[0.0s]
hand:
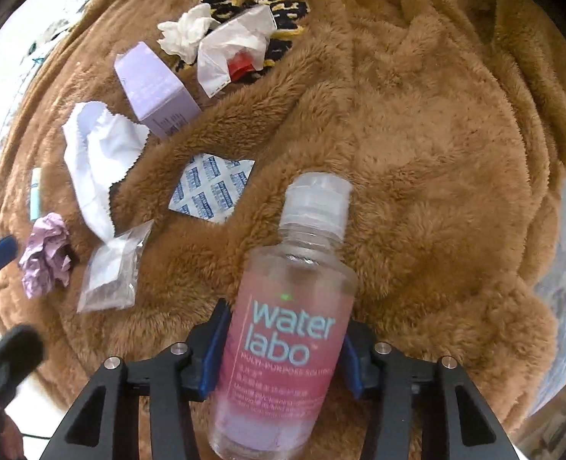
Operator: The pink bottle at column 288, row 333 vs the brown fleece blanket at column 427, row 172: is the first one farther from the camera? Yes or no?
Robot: no
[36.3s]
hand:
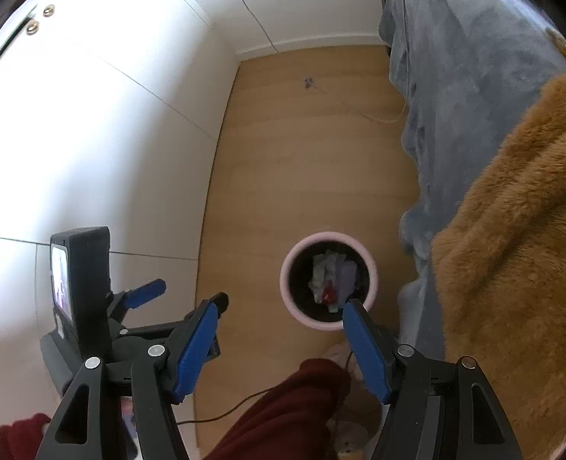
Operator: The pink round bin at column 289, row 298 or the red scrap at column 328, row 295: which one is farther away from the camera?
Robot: red scrap
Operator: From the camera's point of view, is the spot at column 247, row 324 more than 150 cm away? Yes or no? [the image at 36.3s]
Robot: no
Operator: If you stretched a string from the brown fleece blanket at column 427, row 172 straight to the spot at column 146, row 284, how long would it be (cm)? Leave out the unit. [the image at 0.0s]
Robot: 17.4
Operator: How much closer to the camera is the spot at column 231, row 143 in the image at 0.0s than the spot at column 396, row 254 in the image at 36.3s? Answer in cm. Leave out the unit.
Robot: 43.8
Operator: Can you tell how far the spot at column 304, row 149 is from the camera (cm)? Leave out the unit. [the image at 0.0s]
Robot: 12.8
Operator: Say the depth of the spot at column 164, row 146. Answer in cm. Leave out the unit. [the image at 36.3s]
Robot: 58.7
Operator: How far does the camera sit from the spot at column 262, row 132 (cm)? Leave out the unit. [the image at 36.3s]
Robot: 77.7
